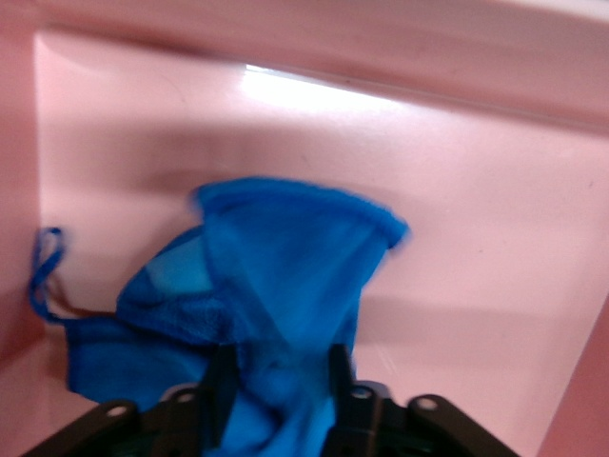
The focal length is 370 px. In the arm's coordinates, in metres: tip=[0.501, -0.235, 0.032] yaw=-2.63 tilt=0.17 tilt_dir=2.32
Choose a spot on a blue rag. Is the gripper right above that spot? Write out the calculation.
Blue rag: pixel (267, 278)
Spot straight below the gripper: (282, 357)
Offset right in the picture: about -0.005 m
Offset up in the picture: about 0.041 m
Picture right, in the arm's axes = (cos(yaw), sin(yaw)) = (cos(-2.63), sin(-2.63)) = (-0.872, -0.490)
Picture up, in the arm's axes = (-sin(yaw), cos(yaw)) = (0.490, -0.872)
Move = offset right * picture right + offset up * picture up = -0.005 * (-0.872, -0.490) + 0.041 * (0.490, -0.872) = (0.024, -0.033) m
Target = tip + move = (0.501, -0.235) + (0.024, -0.033) = (0.525, -0.268) m
Length of the move = sqrt(0.024^2 + (-0.033)^2) = 0.041 m
Lined up (within 0.02 m)? 0.041 >= 0.02, so no
